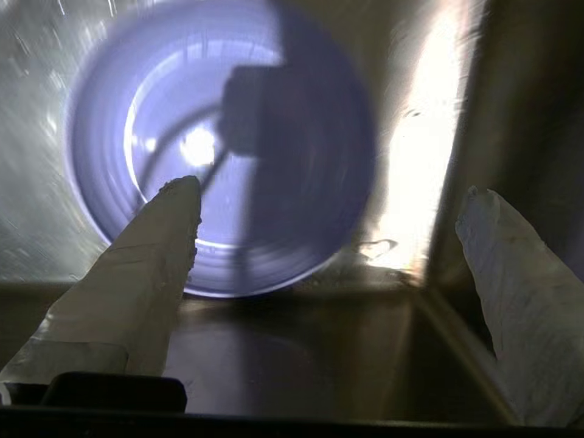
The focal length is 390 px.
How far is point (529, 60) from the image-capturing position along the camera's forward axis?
23.2cm

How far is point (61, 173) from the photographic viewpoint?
0.924 feet

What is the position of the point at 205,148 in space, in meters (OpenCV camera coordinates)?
(-0.061, -0.050, 0.276)

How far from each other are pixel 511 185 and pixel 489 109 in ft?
0.181

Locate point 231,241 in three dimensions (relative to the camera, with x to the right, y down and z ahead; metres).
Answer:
(-0.044, 0.016, 0.287)

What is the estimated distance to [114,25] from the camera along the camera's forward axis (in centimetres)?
25.5

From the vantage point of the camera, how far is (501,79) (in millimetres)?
251

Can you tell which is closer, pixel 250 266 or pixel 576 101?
pixel 576 101

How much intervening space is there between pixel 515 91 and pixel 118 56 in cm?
25.7

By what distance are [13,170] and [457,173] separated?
0.317m

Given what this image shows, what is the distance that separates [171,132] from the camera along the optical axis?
274mm

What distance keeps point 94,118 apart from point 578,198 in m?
0.301

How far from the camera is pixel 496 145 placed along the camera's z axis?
10.00 inches

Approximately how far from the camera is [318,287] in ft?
0.980

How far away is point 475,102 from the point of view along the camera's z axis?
267 mm

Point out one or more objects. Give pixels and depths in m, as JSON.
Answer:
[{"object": "plate", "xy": [219, 145], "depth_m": 0.277}]
